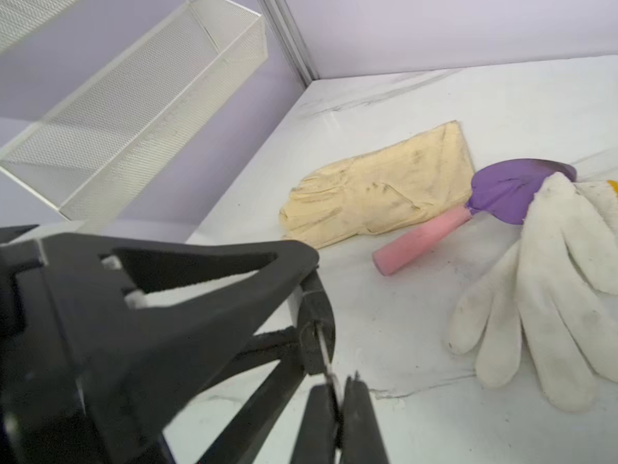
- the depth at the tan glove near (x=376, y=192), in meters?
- approx. 0.424 m
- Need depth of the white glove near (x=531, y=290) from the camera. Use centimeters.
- approx. 26.9 cm
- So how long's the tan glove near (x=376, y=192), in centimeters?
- approx. 24.1 cm
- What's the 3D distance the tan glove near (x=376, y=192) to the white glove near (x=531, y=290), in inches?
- approx. 7.9 in
